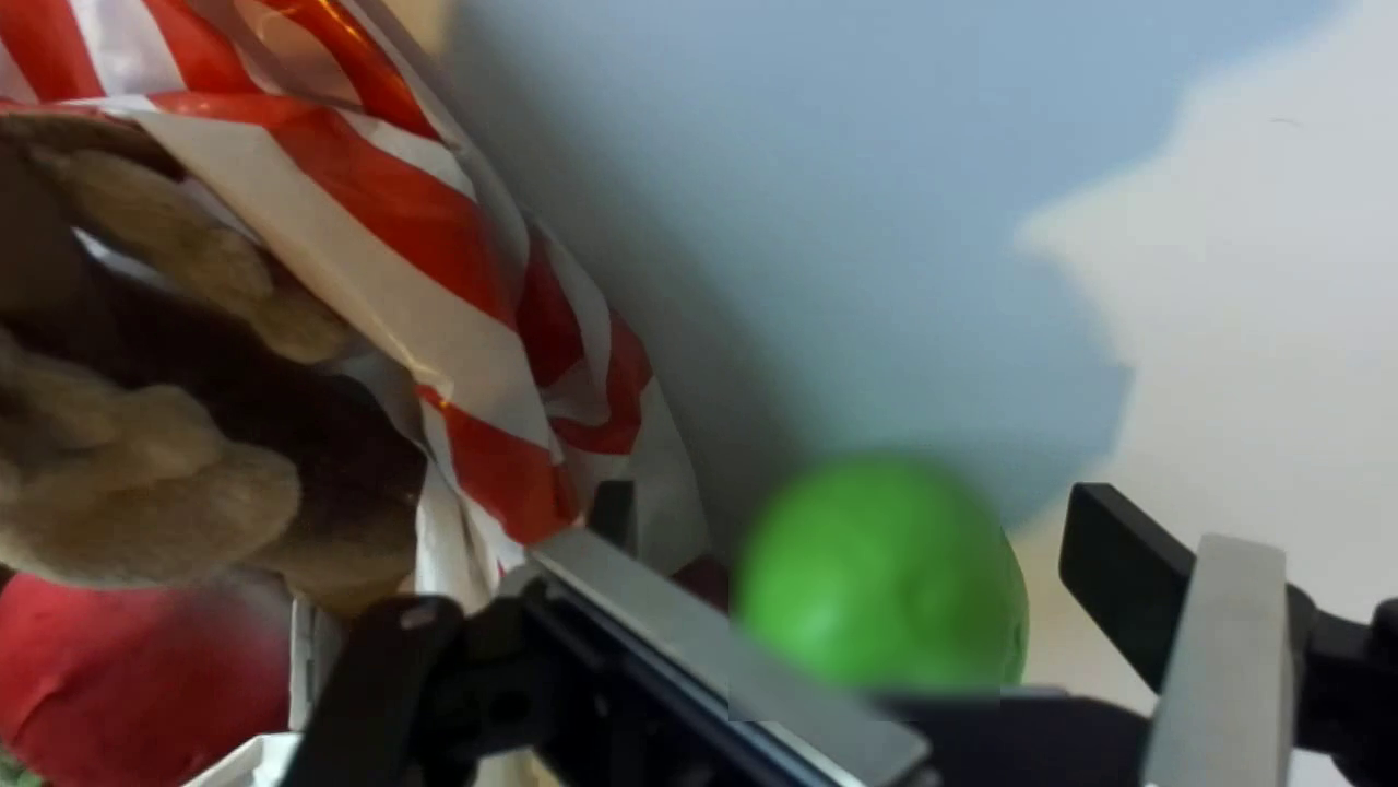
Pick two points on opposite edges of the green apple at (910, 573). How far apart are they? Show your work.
Actual size ≈ 7.4 cm
Edge pixels: (737, 567), (1024, 578)
Apparent size = √((1024 - 737)² + (578 - 567)²) = 287 px
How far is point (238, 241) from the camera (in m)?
0.15
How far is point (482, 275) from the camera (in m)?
0.17
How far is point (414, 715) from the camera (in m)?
0.08
